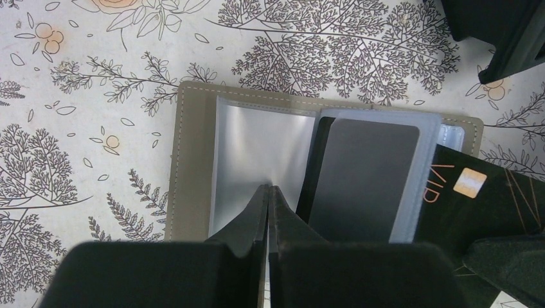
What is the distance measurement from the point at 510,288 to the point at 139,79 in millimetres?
195

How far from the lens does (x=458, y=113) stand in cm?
14.8

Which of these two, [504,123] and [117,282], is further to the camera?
[504,123]

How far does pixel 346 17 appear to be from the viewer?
0.15 meters

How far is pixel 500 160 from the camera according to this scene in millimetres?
149

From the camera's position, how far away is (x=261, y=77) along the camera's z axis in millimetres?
150

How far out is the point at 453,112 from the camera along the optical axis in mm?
148

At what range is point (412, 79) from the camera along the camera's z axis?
0.15 m

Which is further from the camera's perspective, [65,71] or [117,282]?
[65,71]

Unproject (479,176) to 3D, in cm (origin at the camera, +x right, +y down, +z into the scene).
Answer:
(8.5, 0.8, 11.3)

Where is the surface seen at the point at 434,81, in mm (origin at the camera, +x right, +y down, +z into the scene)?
(86, -41, 147)

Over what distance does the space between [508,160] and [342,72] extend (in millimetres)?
103

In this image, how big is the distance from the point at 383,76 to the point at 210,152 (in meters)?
0.10

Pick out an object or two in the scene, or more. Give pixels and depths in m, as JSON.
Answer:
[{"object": "card holder", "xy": [193, 160], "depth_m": 0.154}, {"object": "credit cards", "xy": [475, 205], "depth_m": 0.114}]

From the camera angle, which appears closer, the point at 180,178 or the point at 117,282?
the point at 117,282

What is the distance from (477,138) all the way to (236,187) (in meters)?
0.13

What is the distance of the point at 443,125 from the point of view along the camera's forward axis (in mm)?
141

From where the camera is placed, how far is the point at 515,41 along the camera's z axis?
10.1 centimetres
